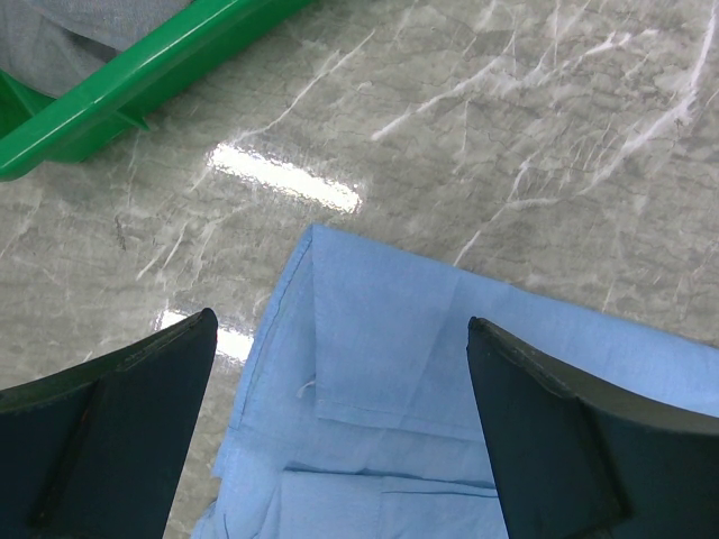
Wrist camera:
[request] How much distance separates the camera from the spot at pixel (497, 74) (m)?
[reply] It's roughly 0.239 meters from the lens.
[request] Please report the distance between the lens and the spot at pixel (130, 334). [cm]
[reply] 24.2 centimeters.
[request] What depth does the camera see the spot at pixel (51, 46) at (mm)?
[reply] Around 210 millimeters.
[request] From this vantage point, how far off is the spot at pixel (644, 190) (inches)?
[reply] It's roughly 9.7 inches from the lens.
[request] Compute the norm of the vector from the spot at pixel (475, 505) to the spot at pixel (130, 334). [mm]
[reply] Roughly 216 millimeters in a straight line.
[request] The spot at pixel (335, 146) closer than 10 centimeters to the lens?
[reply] no
